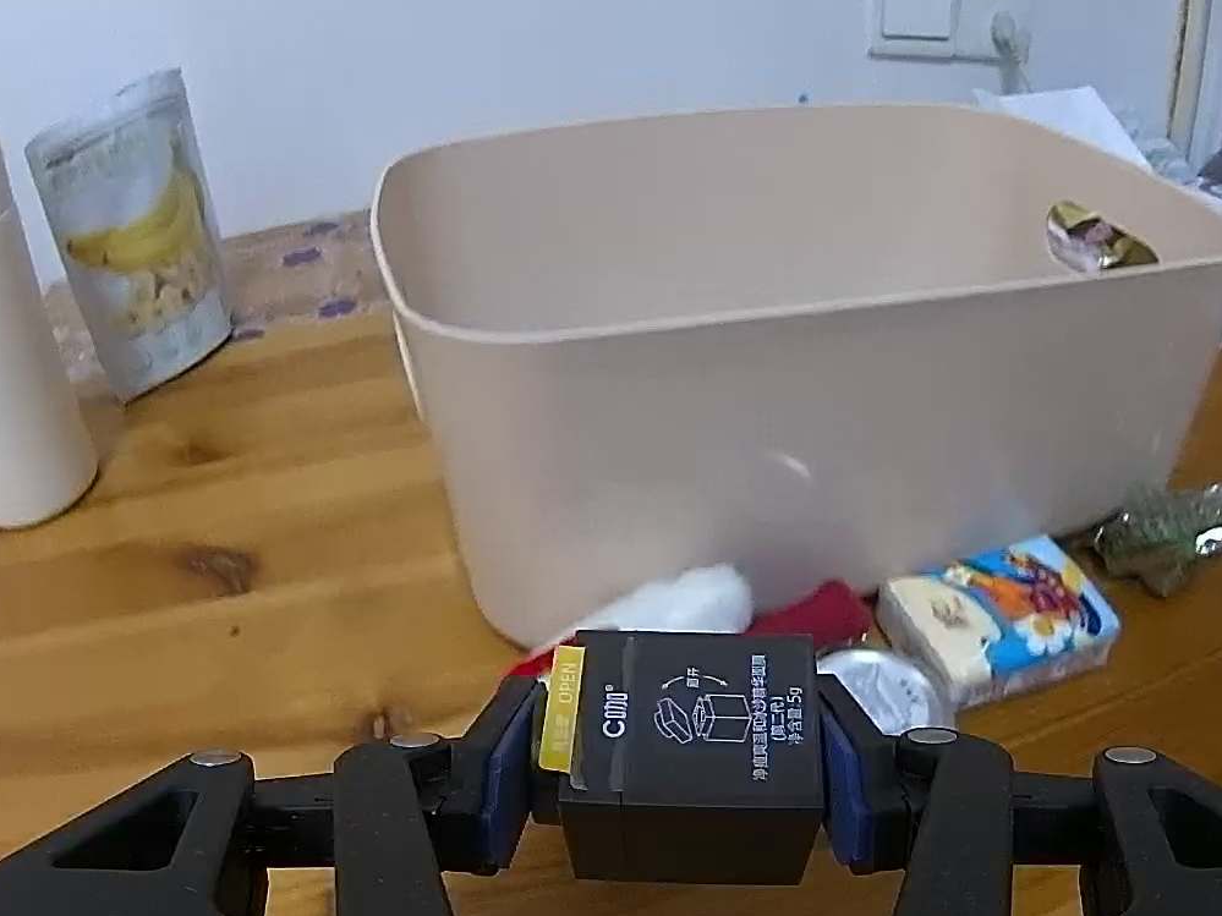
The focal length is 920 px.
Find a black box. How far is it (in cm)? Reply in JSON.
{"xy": [692, 751], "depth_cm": 12.2}
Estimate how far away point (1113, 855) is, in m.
0.075
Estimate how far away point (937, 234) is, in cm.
43.1
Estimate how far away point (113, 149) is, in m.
0.375
